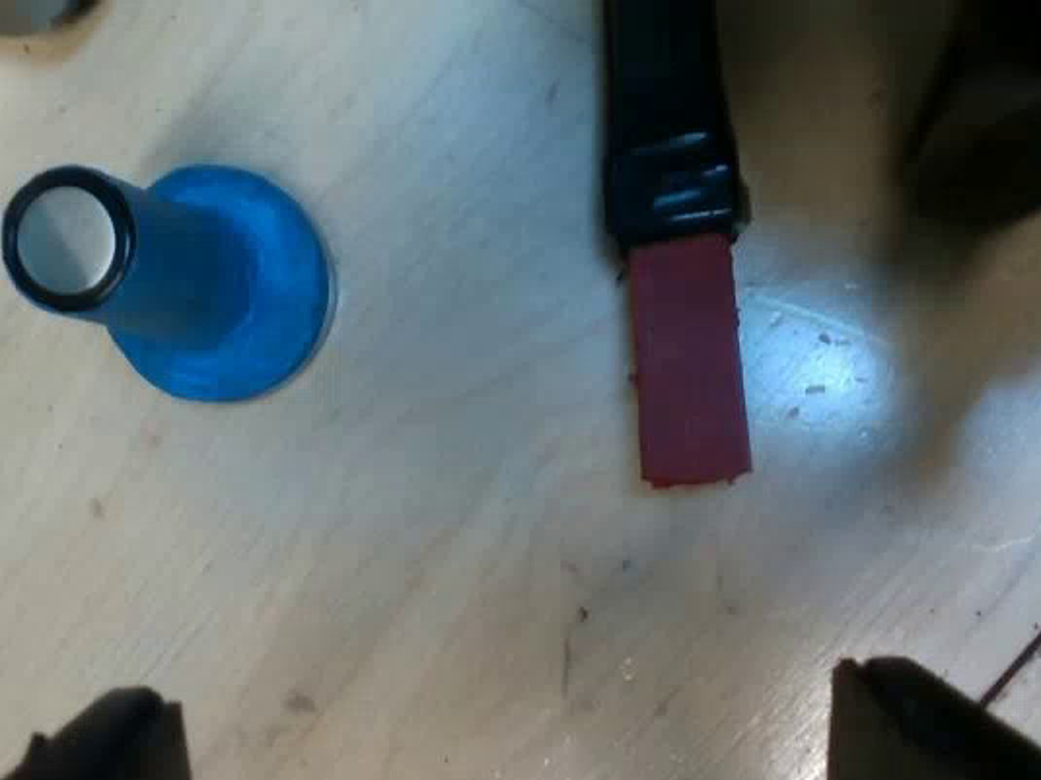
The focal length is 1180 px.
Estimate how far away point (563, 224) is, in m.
0.253
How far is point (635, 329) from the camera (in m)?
0.232
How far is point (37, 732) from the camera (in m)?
0.283
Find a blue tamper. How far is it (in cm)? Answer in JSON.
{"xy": [205, 273], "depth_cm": 22.6}
